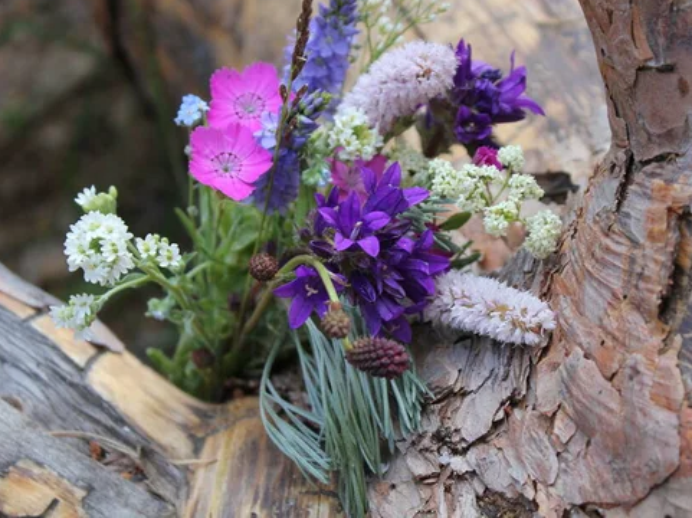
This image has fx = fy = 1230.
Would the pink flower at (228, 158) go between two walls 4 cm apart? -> Yes
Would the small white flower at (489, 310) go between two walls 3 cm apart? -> Yes
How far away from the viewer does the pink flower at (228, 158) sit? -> Its depth is about 38.2 cm.
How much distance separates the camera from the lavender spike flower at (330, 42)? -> The camera is 41.0 cm from the lavender spike flower at (330, 42).
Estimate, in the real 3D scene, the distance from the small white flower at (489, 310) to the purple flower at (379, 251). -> Just about 3.7 cm.
